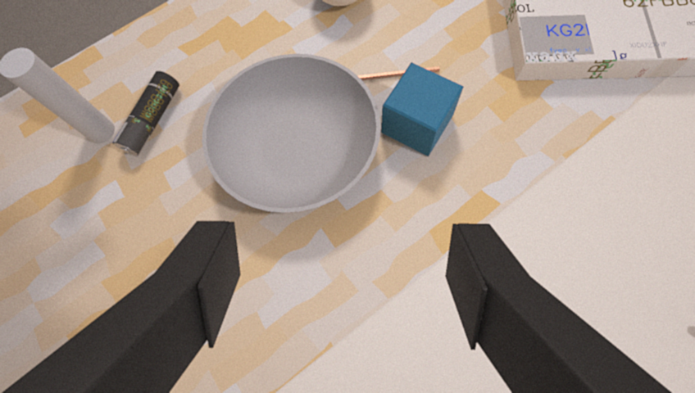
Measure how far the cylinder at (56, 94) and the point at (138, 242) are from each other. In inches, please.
I'd say 4.6 inches.
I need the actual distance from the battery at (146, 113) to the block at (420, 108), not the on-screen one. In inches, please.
That's roughly 8.4 inches.
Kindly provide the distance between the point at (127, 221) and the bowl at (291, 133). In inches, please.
That's roughly 5.6 inches.
